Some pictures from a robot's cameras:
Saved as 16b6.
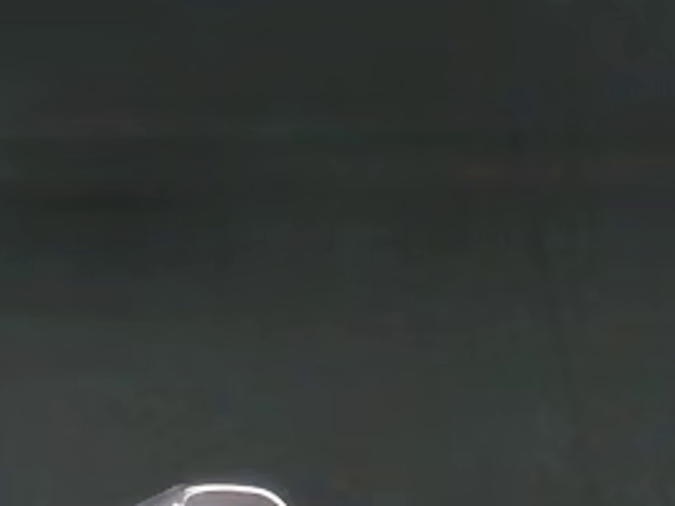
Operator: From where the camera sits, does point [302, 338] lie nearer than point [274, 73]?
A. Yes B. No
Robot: A
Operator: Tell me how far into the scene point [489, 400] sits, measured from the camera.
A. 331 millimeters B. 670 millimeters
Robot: B
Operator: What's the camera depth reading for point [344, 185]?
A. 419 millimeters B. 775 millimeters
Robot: B
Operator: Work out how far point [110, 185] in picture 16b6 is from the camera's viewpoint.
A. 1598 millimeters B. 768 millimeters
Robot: B
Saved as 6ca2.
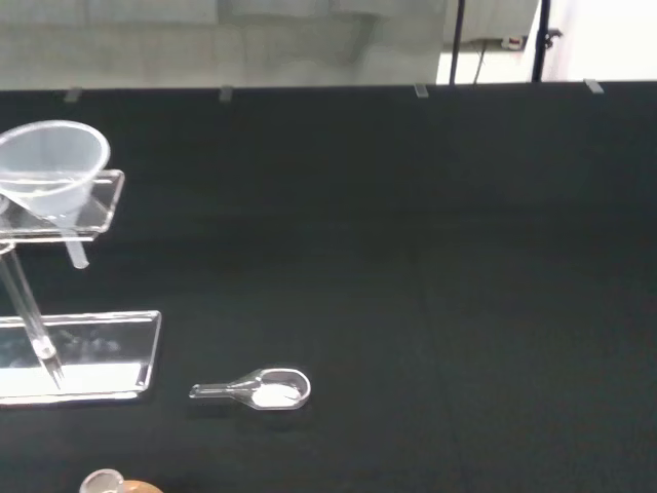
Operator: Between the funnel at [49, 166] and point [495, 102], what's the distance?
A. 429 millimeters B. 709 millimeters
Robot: B
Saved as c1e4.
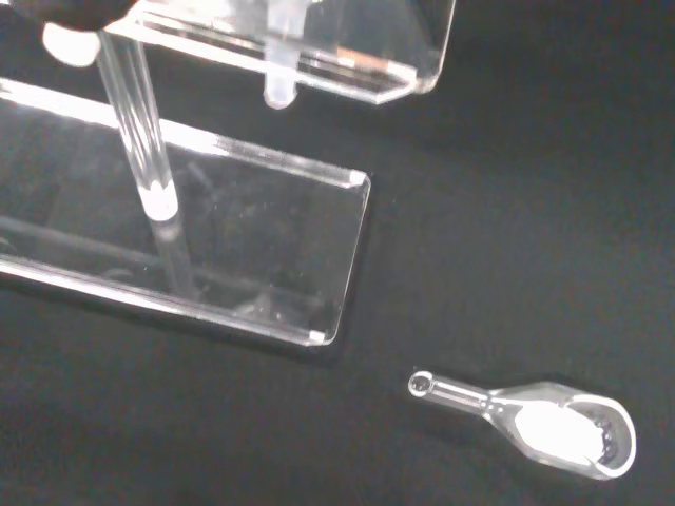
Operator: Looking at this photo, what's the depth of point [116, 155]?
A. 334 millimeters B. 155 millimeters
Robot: A
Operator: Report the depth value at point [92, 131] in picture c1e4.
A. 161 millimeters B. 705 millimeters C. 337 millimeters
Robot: C
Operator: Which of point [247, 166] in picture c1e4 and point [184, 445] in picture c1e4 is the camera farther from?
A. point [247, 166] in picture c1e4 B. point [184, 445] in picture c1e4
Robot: A
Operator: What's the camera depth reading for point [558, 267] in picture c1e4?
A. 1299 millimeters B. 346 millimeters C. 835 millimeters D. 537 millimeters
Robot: B
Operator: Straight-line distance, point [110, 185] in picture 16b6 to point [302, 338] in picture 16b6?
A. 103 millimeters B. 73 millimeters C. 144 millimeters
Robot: C
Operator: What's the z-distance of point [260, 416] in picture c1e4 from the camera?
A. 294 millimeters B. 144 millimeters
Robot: A
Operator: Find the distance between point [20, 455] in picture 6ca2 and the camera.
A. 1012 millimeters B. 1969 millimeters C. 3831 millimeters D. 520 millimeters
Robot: D
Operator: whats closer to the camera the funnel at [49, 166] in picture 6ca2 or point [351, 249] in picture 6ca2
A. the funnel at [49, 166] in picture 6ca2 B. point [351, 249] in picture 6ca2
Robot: A
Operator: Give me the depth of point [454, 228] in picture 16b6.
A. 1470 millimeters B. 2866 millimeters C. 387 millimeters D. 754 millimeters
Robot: D
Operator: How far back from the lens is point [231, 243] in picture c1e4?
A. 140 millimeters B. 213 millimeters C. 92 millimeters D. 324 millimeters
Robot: D
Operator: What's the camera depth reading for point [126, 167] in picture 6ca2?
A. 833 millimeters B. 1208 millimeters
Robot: A
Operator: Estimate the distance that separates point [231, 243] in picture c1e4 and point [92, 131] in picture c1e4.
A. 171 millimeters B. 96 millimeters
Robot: B
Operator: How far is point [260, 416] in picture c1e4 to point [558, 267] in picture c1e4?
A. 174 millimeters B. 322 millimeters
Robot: A
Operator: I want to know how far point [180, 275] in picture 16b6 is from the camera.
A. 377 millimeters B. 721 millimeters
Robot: B
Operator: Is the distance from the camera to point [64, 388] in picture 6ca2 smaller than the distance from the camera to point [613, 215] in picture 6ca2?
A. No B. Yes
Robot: B
